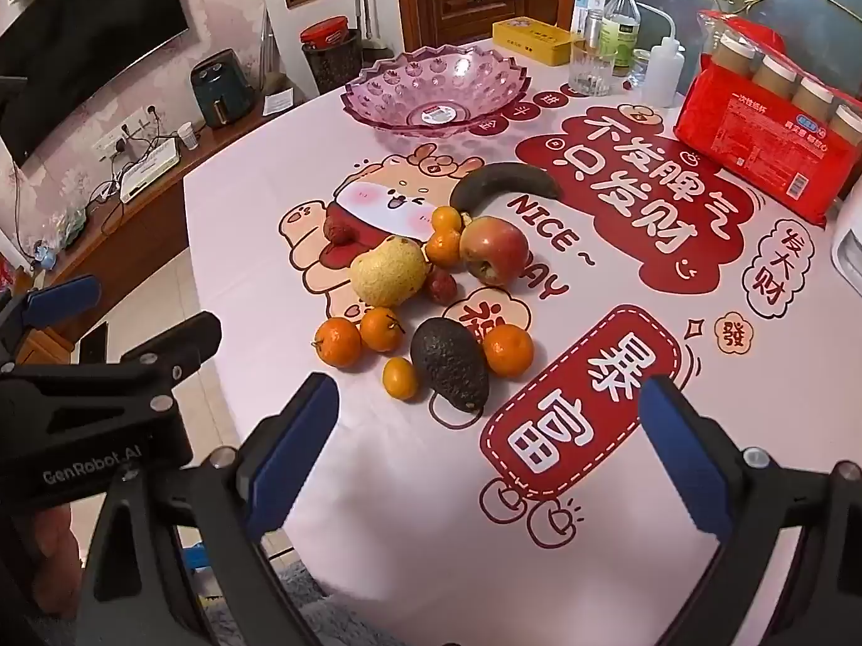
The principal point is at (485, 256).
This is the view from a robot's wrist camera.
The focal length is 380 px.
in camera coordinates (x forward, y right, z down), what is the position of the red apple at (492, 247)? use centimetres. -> [34.2, 0.4, -1.8]
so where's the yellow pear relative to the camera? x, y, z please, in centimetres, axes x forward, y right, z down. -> [32.2, -8.3, 0.5]
